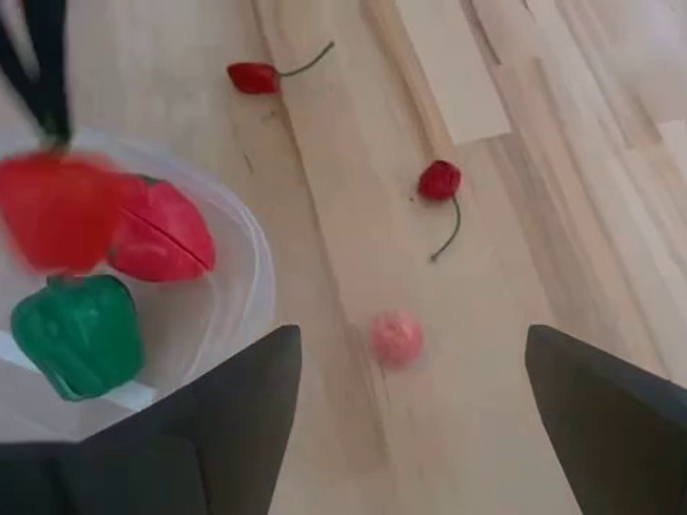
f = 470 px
What's the depth of the red chili at x=255, y=76 in this frame (cm)? Roughly is fine. Answer in a sentence.
From where the picture was taken, the red chili at x=255, y=76 is about 29 centimetres away.
I'd like to know the distance between point x=626, y=481 and the red chili at x=255, y=76. Give it in cm. Roughly is fine. Answer in a sentence.
Point x=626, y=481 and the red chili at x=255, y=76 sit about 28 centimetres from each other.
how far apart point x=12, y=132 and the green pepper at x=78, y=336
Give it in cm. Roughly is fine. Answer in a sentence.
The straight-line distance between point x=12, y=132 and the green pepper at x=78, y=336 is 16 centimetres.
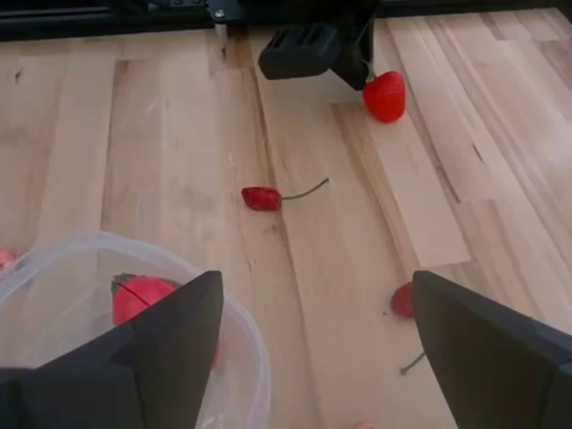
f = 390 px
What's the depth of the stem at x=306, y=193 in this frame (cm)? Roughly is fine. Answer in a sentence.
From where the picture was taken, the stem at x=306, y=193 is about 31 centimetres away.
I'd like to know the distance between the stem at x=306, y=193 and point x=268, y=197. Give it in cm. Roughly is fine. Answer in a sentence.
The stem at x=306, y=193 and point x=268, y=197 sit about 3 centimetres from each other.
how far apart point x=453, y=203 and point x=470, y=32
Give it in cm. Roughly is fine. Answer in a sentence.
The straight-line distance between point x=453, y=203 and point x=470, y=32 is 24 centimetres.
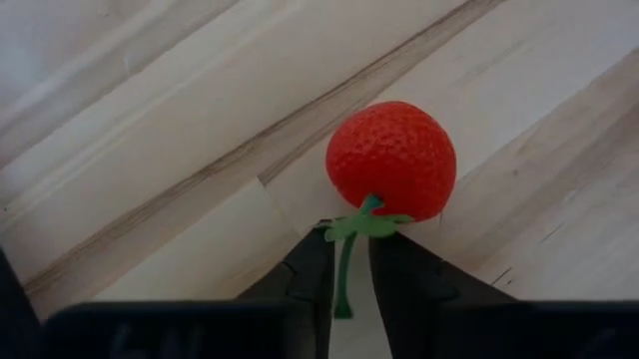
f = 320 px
What's the depth of point x=105, y=125 in this frame (cm)? Roughly is fine. Answer in a sentence.
From where the picture was taken, point x=105, y=125 is about 13 centimetres away.
I'd like to know the distance between the red strawberry at x=391, y=160 and point x=105, y=125. Give it in cm. Roughly is fine. Answer in a sentence.
The red strawberry at x=391, y=160 and point x=105, y=125 sit about 12 centimetres from each other.
how far apart point x=143, y=177 and point x=338, y=109
Give it in cm. Roughly is fine. Answer in a sentence.
The straight-line distance between point x=143, y=177 and point x=338, y=109 is 8 centimetres.
